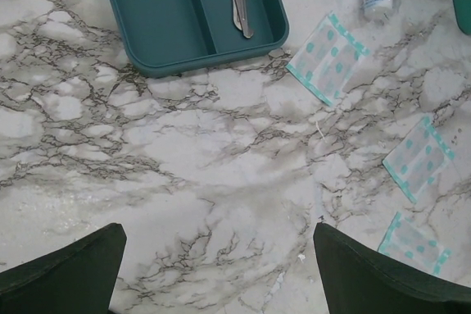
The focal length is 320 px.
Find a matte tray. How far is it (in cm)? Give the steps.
Location: (177, 30)
Endpoints: (120, 33), (287, 33)
Span in pixels = 287 - 120 = 167 px
Real span: about 15.5 cm
Depth = focal length * real span / span in pixels = 320 * 15.5 / 167 = 29.7 cm
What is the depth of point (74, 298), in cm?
10.3
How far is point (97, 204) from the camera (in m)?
0.282
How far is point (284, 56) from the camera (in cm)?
33.9
